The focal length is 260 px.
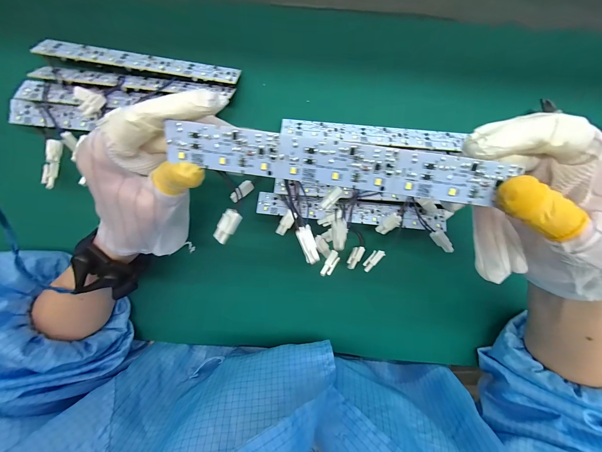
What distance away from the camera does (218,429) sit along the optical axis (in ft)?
0.63

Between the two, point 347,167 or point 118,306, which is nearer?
point 347,167

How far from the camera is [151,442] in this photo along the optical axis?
0.651ft

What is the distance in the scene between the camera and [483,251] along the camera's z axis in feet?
0.55

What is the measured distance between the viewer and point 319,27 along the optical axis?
1.034ft

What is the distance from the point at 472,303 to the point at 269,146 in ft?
0.99

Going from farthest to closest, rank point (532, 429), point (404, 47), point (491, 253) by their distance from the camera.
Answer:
point (404, 47) > point (532, 429) > point (491, 253)

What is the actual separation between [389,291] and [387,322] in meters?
0.04

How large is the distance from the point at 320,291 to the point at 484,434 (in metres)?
0.20

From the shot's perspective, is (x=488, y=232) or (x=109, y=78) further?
(x=109, y=78)

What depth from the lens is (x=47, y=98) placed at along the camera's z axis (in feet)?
0.80

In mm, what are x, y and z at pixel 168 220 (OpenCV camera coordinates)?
(-93, -4, 179)

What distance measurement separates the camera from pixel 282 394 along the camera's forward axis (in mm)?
218

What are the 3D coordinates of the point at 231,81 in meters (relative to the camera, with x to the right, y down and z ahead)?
(-0.066, -0.137, 0.243)

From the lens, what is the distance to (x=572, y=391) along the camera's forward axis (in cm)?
22.1

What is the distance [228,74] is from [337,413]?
314 millimetres

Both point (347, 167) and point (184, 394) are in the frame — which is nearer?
point (347, 167)

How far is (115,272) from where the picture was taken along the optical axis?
0.668 ft

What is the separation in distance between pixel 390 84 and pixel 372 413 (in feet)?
1.21

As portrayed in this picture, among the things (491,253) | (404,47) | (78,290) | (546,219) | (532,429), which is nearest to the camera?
(546,219)

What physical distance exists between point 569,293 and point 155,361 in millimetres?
360

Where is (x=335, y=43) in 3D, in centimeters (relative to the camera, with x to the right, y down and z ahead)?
(4.4, -23.0, 32.4)

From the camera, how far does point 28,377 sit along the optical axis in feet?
0.70
